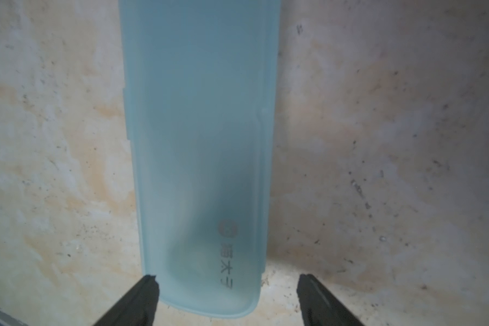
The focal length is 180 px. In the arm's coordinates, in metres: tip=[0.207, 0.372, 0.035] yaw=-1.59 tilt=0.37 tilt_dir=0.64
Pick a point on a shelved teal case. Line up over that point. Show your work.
Shelved teal case: pixel (199, 48)
Spot straight below the gripper: (232, 269)
Error right in the picture: about -0.018 m
Error up in the picture: about 0.108 m
Picture right, in the arm's axes = (cos(yaw), sin(yaw)) = (cos(-1.59), sin(-1.59)) = (-0.019, -1.000)
Picture up, in the arm's axes = (-sin(yaw), cos(yaw)) = (1.000, -0.019)
Move = error right * picture right + error up * picture up = -0.018 * (-0.019, -1.000) + 0.108 * (1.000, -0.019) = (0.108, 0.016) m
New position = tip + move = (0.207, 0.372) + (0.108, 0.016) = (0.315, 0.388) m
Distance to move = sqrt(0.108^2 + 0.016^2) = 0.109 m
Lined up already (within 0.02 m)? 0.109 >= 0.02, so no
